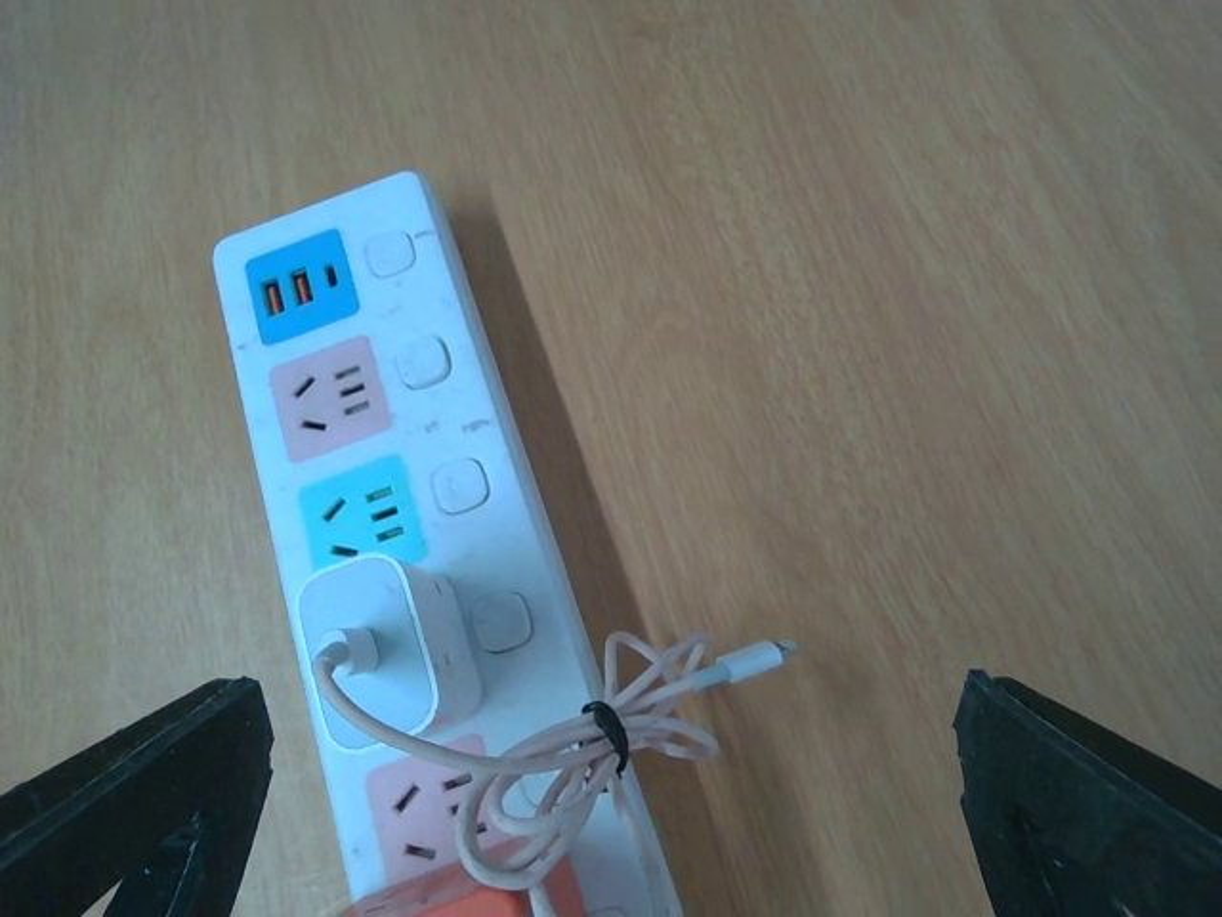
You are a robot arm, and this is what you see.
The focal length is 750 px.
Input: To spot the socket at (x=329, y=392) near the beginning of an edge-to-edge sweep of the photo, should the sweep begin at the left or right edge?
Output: left
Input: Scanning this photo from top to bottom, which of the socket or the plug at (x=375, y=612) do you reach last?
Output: the plug
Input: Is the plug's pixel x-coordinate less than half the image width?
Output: yes
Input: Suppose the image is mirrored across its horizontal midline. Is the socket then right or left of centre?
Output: left
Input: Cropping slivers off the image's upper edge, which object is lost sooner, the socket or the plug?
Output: the socket
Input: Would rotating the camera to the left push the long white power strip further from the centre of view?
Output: no
